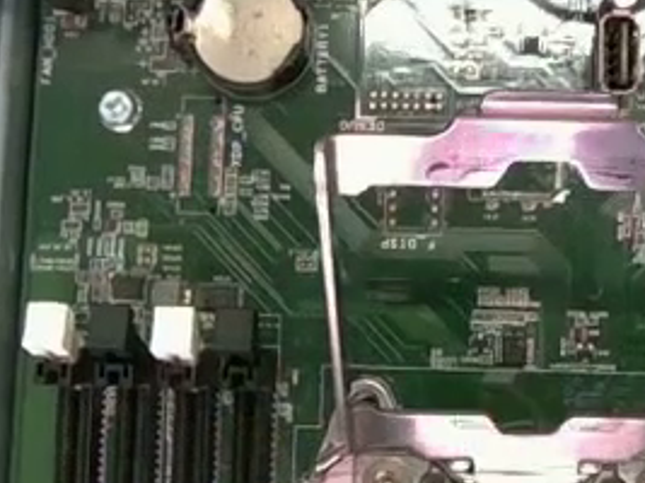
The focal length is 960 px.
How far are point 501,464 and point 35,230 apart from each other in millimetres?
93

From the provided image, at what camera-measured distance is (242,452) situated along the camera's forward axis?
0.169m

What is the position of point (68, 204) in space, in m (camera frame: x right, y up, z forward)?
(-0.045, 0.007, 0.182)

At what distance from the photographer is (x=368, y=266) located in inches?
6.77

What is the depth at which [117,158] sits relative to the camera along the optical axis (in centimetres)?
18.1

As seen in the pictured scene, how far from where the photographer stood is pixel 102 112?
0.182 metres

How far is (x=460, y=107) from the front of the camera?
0.568 ft

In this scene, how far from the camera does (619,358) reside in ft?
0.535

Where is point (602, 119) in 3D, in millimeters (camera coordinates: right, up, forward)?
(50, 22, 166)

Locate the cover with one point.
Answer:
(438,153)

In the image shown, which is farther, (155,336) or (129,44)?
(129,44)

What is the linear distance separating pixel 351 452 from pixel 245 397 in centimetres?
2.1

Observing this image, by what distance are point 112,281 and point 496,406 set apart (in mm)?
72

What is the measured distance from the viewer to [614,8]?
159 millimetres

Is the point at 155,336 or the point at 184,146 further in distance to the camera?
the point at 184,146

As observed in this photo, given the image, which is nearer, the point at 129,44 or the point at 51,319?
the point at 51,319

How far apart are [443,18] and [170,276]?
6.8 centimetres

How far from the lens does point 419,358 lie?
16.9cm
